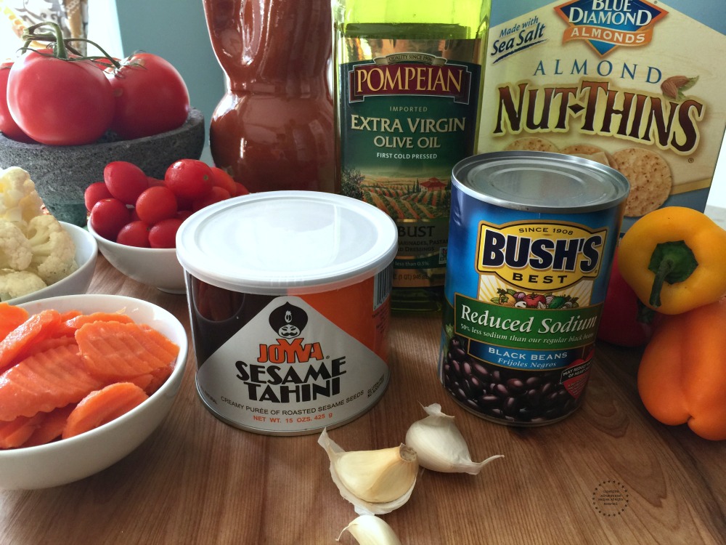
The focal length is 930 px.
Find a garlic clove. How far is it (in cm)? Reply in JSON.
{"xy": [442, 444], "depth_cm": 39.4}
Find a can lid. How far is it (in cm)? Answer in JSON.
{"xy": [287, 241], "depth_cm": 42.2}
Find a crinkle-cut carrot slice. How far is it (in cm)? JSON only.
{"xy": [123, 349], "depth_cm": 38.0}
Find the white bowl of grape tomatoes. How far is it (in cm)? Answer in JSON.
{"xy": [151, 216], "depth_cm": 48.8}
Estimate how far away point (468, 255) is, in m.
0.401
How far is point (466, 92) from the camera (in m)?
0.462
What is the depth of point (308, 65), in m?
0.552
